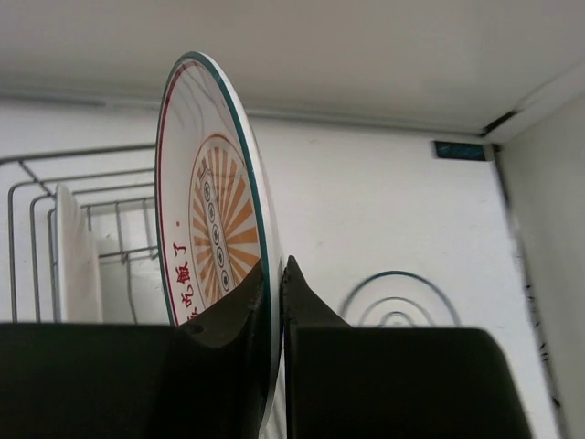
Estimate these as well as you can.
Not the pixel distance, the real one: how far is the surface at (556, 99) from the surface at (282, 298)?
Looks like 63.6 cm.
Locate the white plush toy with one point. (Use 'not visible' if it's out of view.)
not visible
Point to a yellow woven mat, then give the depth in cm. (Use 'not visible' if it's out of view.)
not visible
